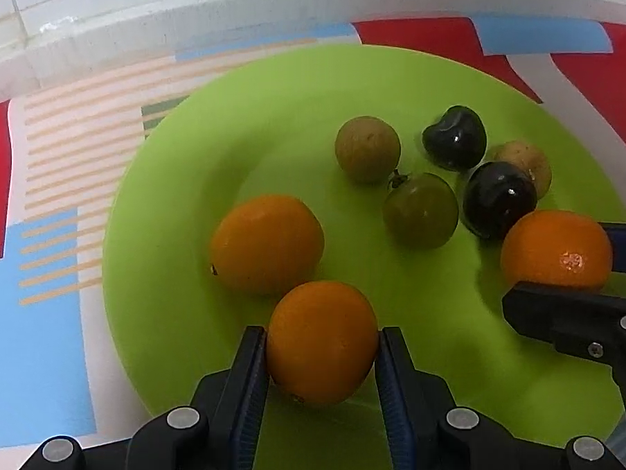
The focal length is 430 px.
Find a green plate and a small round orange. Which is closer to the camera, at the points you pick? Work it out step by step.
Green plate: pixel (259, 130), depth ~ 18.5 cm
Small round orange: pixel (320, 337), depth ~ 10.5 cm
Compare the depths: 10.5 < 18.5
Closer: small round orange
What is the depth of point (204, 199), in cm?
16.2
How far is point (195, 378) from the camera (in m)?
0.120
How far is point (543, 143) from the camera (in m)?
0.188
